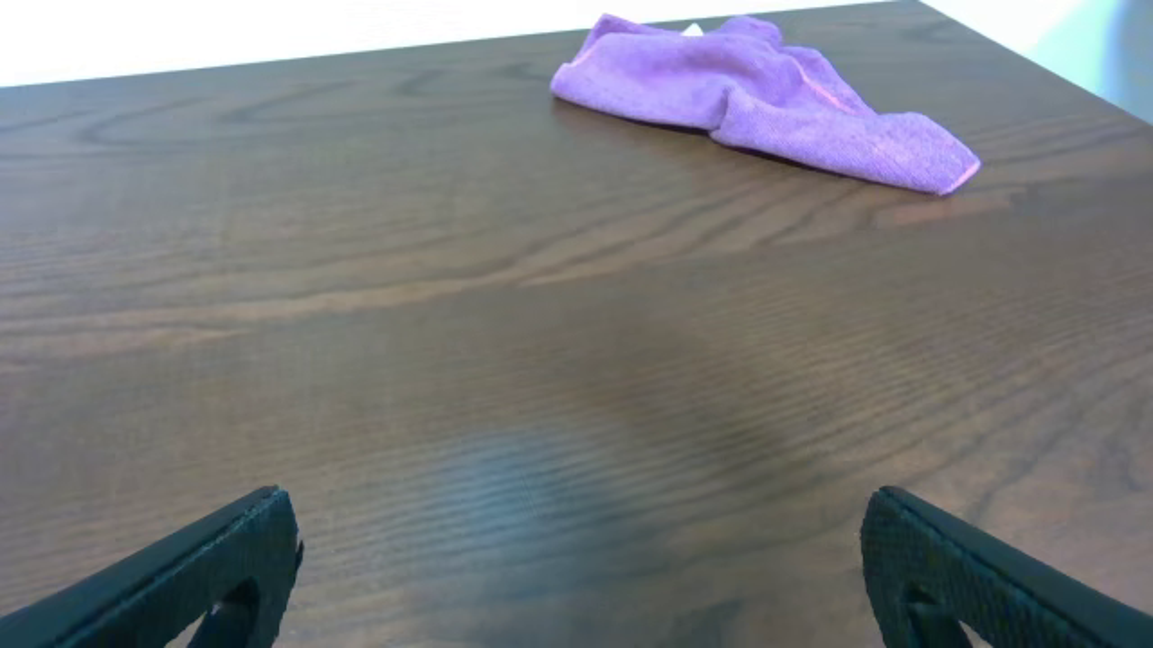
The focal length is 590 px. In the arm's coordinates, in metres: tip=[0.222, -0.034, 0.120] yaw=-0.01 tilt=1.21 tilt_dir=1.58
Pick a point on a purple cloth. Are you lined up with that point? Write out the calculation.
Purple cloth: at (726, 81)
Where the gripper would land if lowered straight down: below the image
Gap right in the image ≈ 0.106 m
Gap up in the image ≈ 0.377 m
Image right, in the arm's axes = (cos(yaw), sin(yaw)) = (cos(-0.01), sin(-0.01)) = (1.000, -0.010)
Image up, in the arm's axes = (-sin(yaw), cos(yaw)) = (0.010, 1.000)
Move = gap right × image right + gap up × image up = 0.106 × (1.000, -0.010) + 0.377 × (0.010, 1.000) = (0.110, 0.376) m
New position = tip + move = (0.222, -0.034) + (0.110, 0.376) = (0.332, 0.342) m
Distance to move = √(0.110² + 0.376²) = 0.392 m
Lined up (within 0.02 m)? 0.392 ≥ 0.02, so no
